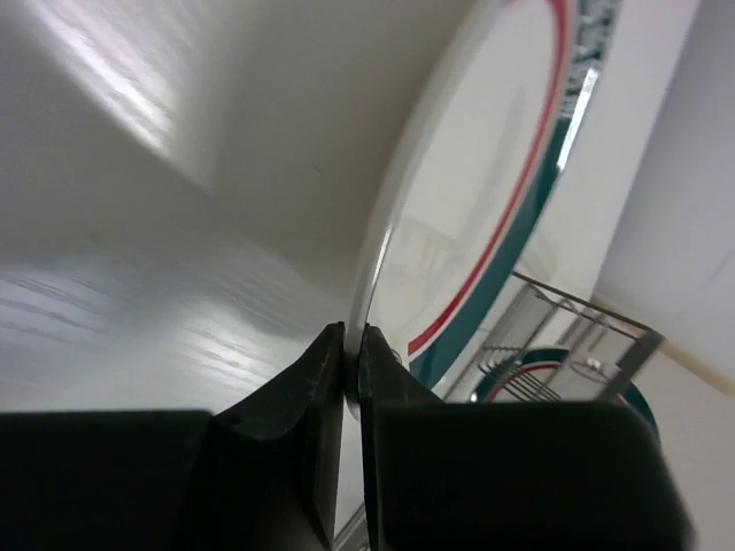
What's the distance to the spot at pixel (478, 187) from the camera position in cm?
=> Roughly 21.0 cm
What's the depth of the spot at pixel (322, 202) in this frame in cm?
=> Roughly 15.3 cm
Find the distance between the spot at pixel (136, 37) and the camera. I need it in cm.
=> Roughly 8.6 cm
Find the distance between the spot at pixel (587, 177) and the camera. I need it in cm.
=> Roughly 38.1 cm
